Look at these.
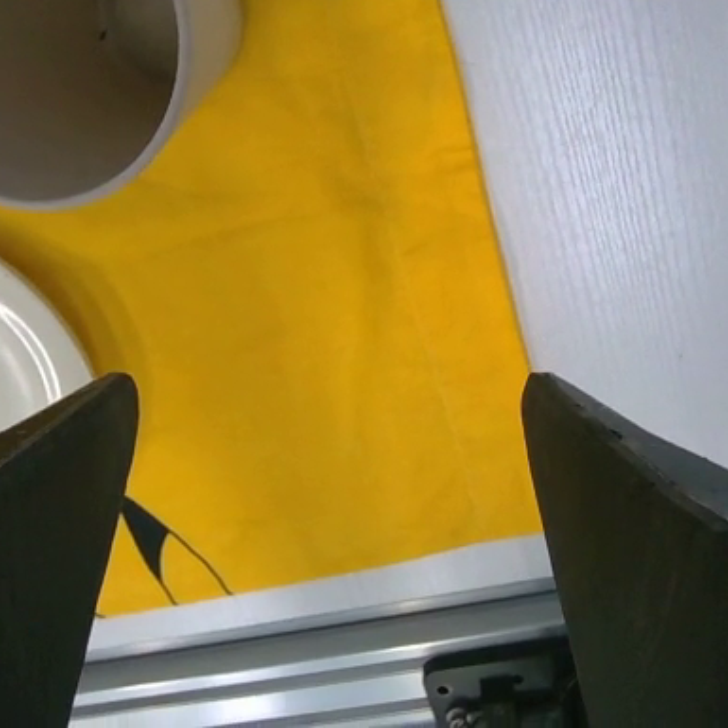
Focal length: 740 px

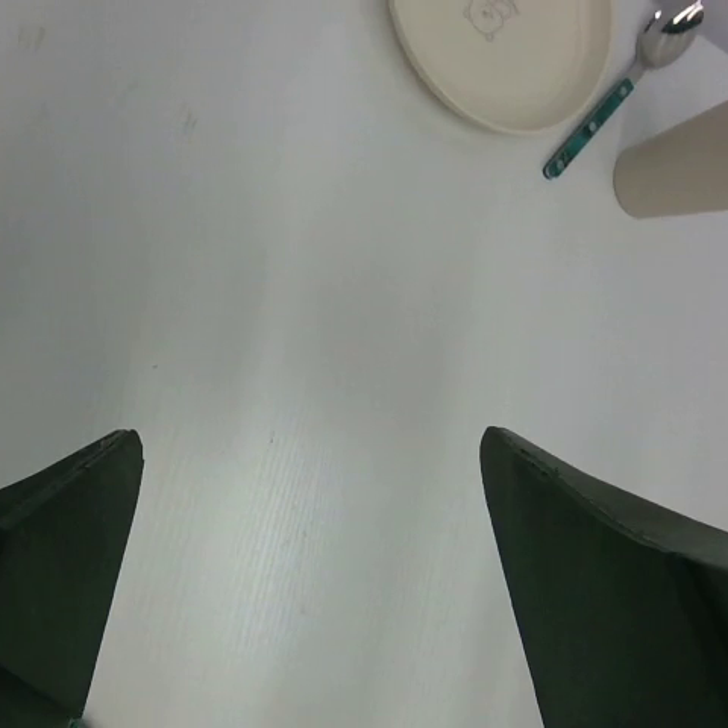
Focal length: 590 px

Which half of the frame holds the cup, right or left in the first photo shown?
left
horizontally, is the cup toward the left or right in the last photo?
right
